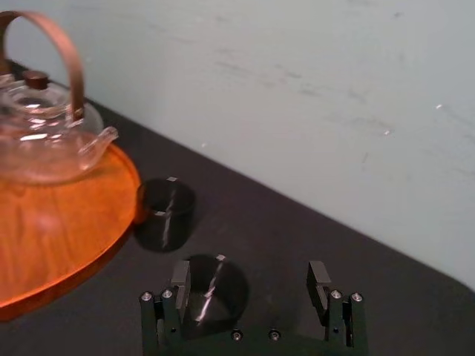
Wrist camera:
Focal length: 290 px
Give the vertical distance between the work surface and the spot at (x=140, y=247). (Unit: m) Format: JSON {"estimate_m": 0.000}
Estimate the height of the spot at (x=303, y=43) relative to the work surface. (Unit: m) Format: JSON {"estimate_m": 0.221}
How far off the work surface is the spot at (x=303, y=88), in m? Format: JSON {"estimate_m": 0.167}
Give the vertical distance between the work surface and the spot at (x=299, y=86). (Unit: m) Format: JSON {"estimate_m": 0.168}
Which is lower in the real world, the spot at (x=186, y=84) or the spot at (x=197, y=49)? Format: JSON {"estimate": "spot at (x=186, y=84)"}
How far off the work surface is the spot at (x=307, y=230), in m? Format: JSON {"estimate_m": 0.000}
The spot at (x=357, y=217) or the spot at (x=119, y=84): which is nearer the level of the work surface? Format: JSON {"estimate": "spot at (x=357, y=217)"}
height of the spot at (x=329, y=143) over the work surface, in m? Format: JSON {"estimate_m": 0.107}
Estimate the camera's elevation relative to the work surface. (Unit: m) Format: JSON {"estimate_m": 0.260}
